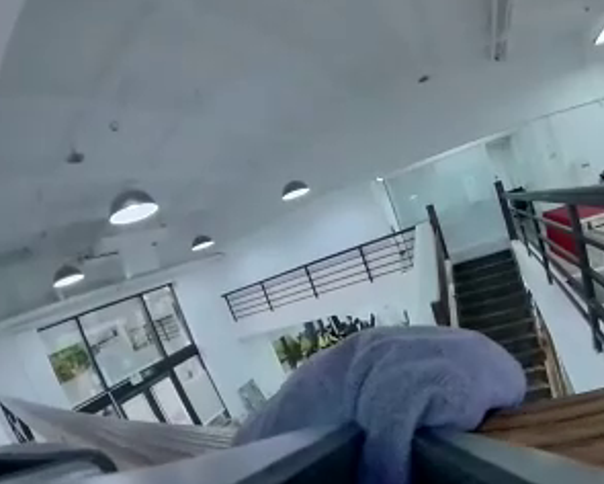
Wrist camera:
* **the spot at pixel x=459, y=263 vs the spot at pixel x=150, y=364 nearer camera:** the spot at pixel x=459, y=263
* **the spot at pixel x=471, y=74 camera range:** 496 cm
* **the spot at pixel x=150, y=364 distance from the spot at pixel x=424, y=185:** 827 cm
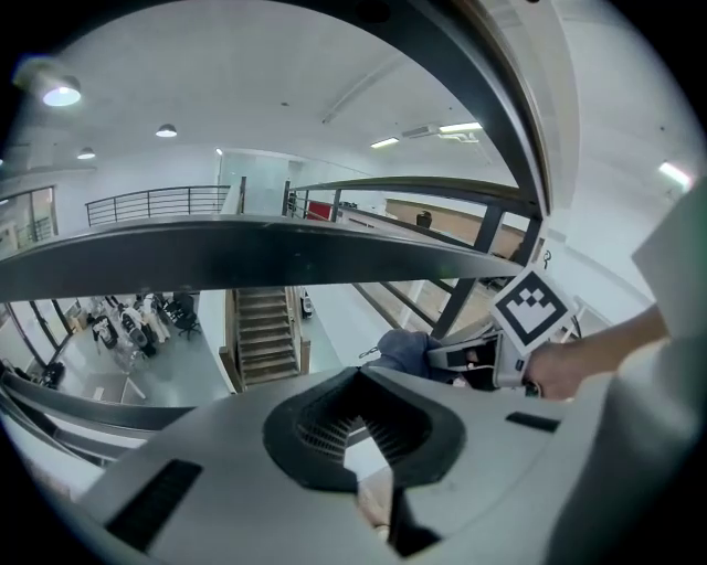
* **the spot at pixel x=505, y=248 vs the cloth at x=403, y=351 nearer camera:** the cloth at x=403, y=351
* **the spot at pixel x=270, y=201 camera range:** 610 cm
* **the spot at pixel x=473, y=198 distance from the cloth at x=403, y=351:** 63 cm
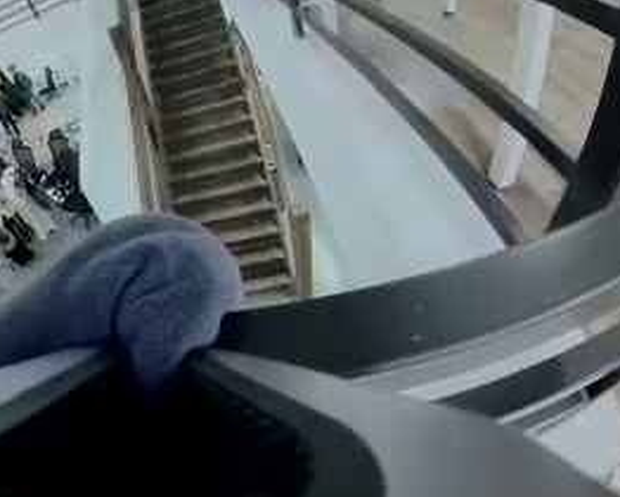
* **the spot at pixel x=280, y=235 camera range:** 417 cm
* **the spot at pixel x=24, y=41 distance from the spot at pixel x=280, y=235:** 562 cm
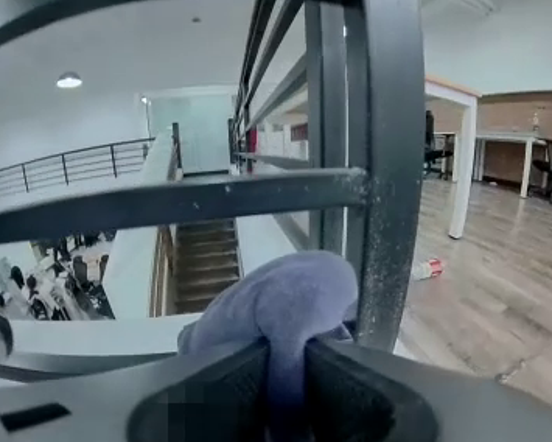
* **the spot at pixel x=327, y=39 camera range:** 28 cm
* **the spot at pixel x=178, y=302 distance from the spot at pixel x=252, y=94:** 375 cm
